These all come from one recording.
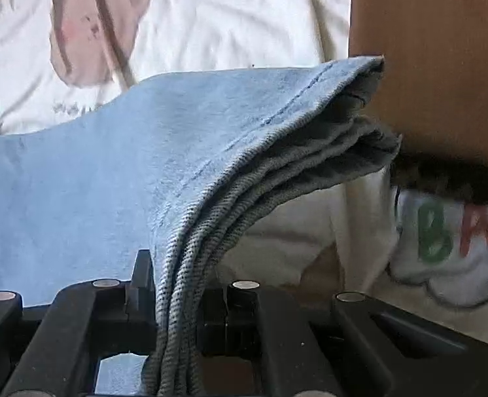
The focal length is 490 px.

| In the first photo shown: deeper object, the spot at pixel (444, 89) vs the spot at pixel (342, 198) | spot at pixel (342, 198) |
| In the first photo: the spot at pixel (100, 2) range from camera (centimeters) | 55 |
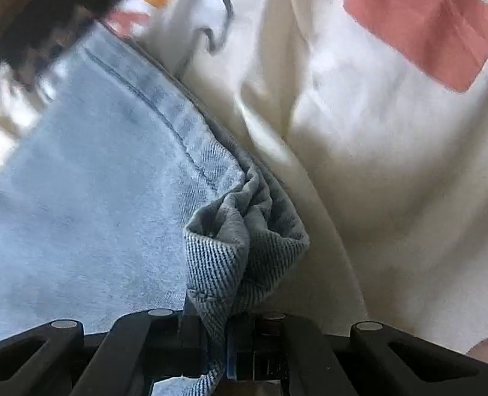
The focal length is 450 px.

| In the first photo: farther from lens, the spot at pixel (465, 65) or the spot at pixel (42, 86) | spot at pixel (42, 86) |
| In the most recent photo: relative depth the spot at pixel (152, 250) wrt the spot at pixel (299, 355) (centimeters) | 12 |
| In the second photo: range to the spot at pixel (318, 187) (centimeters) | 18 |
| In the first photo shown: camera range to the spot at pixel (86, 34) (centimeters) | 55 |
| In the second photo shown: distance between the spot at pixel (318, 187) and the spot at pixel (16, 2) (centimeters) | 19 |
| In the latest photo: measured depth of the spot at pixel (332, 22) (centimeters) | 19 |
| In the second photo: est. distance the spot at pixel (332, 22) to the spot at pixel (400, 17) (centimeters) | 3 |
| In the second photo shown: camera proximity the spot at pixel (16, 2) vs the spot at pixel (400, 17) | spot at pixel (400, 17) |
